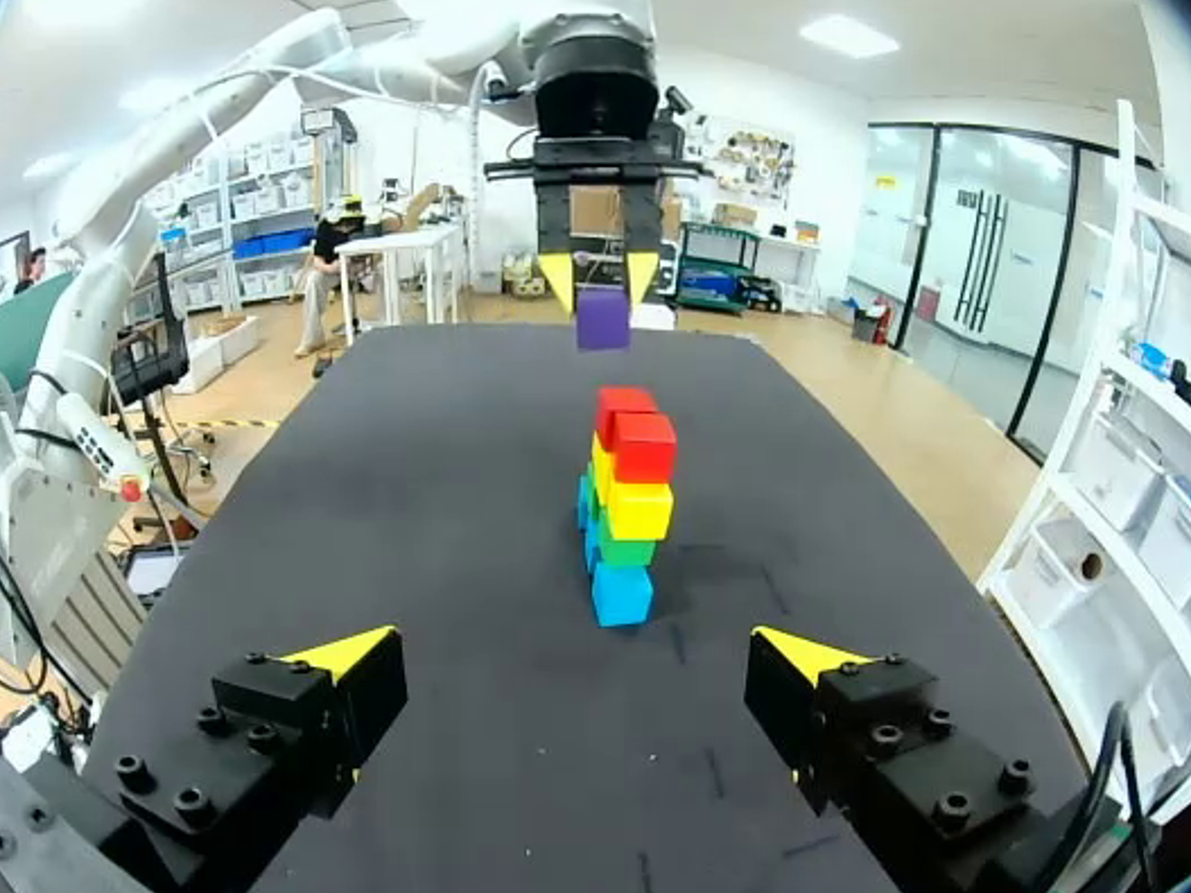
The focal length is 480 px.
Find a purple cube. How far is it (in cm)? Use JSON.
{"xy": [602, 313], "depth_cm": 26.2}
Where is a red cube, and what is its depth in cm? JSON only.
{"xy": [647, 444], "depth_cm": 25.1}
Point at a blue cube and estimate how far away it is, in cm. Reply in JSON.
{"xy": [620, 586], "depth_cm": 27.8}
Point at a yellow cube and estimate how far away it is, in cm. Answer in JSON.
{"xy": [640, 507], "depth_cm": 26.0}
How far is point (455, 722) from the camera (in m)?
0.22
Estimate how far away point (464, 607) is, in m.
0.29
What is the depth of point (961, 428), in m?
2.52
